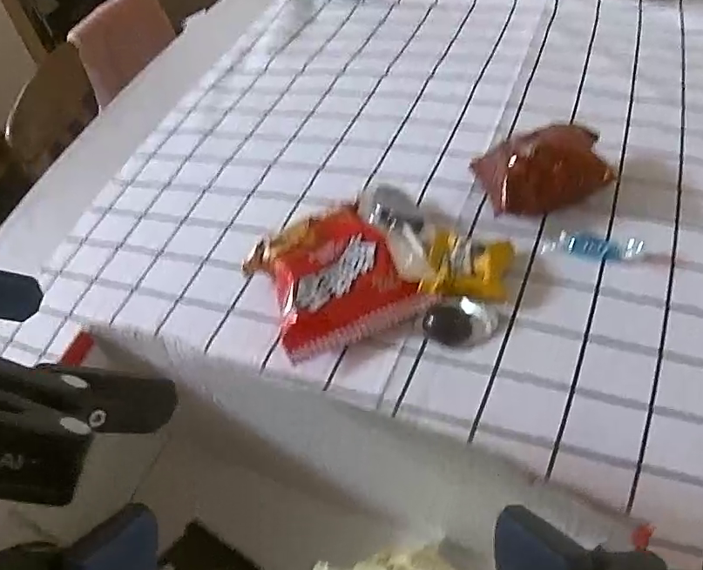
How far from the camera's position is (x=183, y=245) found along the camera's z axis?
0.508 m

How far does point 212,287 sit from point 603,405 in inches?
11.07

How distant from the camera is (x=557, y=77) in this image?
559 millimetres

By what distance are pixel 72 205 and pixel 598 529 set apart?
1.815ft

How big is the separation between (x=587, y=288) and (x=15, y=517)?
1.177 feet

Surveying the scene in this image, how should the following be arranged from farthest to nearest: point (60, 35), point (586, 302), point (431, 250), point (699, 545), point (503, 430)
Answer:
point (60, 35)
point (431, 250)
point (586, 302)
point (503, 430)
point (699, 545)

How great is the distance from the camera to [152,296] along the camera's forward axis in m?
0.477

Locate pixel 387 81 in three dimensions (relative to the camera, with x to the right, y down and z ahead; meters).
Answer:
(0.035, -0.197, 0.606)

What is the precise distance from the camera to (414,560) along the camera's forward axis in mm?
267

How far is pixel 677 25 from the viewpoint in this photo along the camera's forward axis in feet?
1.942

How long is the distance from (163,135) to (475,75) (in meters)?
0.312

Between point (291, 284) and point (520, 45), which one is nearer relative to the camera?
point (291, 284)

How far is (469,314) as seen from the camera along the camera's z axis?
0.396 metres

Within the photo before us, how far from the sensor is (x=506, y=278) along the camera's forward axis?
41.5 cm

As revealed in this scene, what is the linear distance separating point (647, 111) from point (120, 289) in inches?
18.15

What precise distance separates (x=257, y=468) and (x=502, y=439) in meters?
0.137

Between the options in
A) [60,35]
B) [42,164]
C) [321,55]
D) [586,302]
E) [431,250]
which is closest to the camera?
[586,302]

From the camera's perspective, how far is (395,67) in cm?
62.0

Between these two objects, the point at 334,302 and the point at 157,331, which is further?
the point at 157,331

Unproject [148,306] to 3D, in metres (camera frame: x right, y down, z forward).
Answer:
(-0.152, 0.014, 0.470)

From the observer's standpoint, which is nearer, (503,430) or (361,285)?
(503,430)

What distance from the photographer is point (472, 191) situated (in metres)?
0.476

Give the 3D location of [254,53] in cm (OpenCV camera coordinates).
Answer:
(-10.8, -26.8, 70.9)
